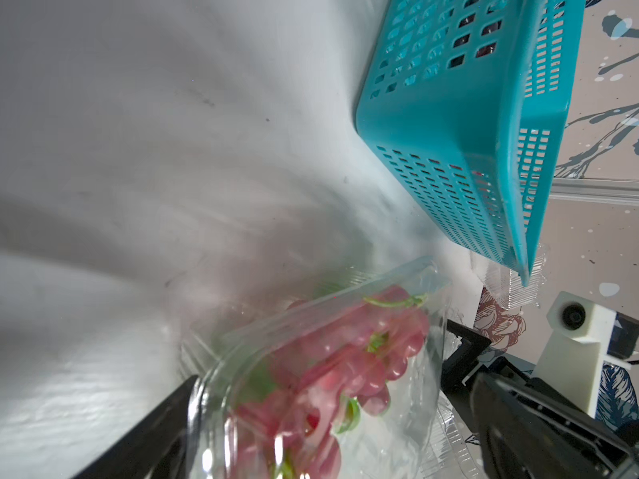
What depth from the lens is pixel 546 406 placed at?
149 mm

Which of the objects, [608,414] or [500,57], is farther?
[608,414]

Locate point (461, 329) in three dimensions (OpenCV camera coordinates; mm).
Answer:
(139, 82, 255)

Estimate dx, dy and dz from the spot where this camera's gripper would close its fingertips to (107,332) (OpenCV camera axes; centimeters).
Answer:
(-8.7, -1.5, 1.3)

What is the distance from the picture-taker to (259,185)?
0.141 m

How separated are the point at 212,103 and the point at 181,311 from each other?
0.286 feet

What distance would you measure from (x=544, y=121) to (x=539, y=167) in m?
0.064

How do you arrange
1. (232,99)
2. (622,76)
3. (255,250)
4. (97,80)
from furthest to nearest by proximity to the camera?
(622,76) → (255,250) → (232,99) → (97,80)

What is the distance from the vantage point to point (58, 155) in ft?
0.292

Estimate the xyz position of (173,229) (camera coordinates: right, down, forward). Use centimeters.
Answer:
(-6.0, -0.4, 11.7)

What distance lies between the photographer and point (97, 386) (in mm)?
110

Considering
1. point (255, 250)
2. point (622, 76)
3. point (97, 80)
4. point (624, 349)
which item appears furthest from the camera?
point (622, 76)

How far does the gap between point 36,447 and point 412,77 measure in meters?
0.218

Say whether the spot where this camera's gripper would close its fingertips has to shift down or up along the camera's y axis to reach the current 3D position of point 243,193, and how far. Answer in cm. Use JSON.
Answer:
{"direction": "up", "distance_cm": 7.0}

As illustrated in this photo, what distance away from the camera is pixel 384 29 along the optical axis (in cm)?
18.3

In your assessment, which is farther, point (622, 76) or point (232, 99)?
point (622, 76)

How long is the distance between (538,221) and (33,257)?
46.4cm

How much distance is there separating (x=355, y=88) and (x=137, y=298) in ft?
0.553

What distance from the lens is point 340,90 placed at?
0.172 m

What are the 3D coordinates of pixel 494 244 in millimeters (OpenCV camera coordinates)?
(173, 4, 255)

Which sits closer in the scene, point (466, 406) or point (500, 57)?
point (500, 57)

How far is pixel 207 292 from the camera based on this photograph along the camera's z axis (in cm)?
13.4

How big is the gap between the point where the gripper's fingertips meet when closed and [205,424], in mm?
50

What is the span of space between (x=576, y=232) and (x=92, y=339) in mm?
884

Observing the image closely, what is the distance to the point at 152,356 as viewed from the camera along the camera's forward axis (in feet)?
0.401

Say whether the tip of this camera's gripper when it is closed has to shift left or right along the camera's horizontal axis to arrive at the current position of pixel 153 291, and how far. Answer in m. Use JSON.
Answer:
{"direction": "left", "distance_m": 0.075}

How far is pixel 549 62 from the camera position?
0.994 ft
